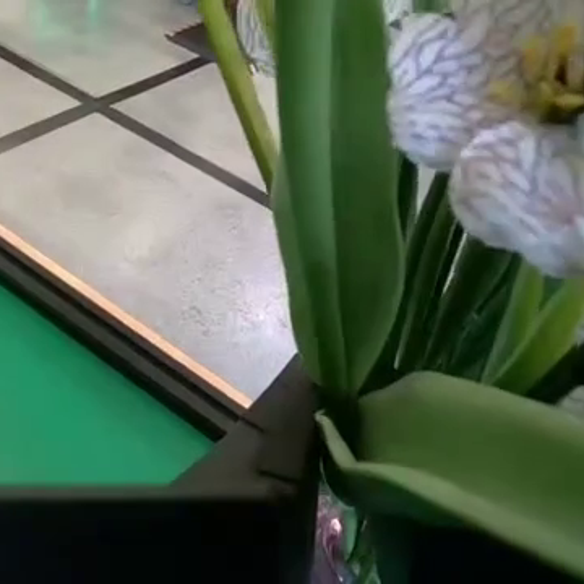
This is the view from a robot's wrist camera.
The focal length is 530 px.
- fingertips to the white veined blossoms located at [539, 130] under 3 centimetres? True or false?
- false
